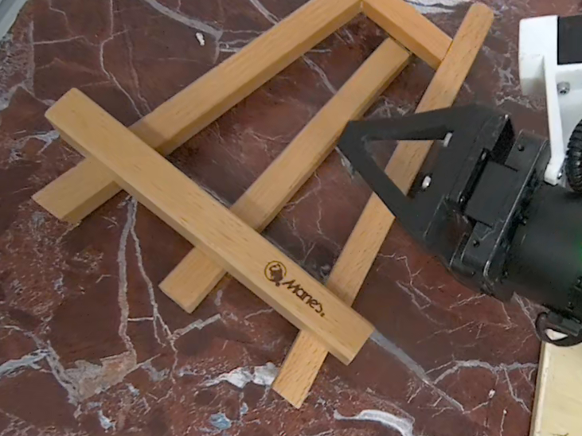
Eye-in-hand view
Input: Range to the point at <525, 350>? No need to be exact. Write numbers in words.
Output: thirty-one centimetres
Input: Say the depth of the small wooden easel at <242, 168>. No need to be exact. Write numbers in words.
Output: thirty-five centimetres
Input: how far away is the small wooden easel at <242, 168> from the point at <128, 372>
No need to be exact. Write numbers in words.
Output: thirteen centimetres
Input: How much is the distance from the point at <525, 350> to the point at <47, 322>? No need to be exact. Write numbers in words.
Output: twenty-seven centimetres
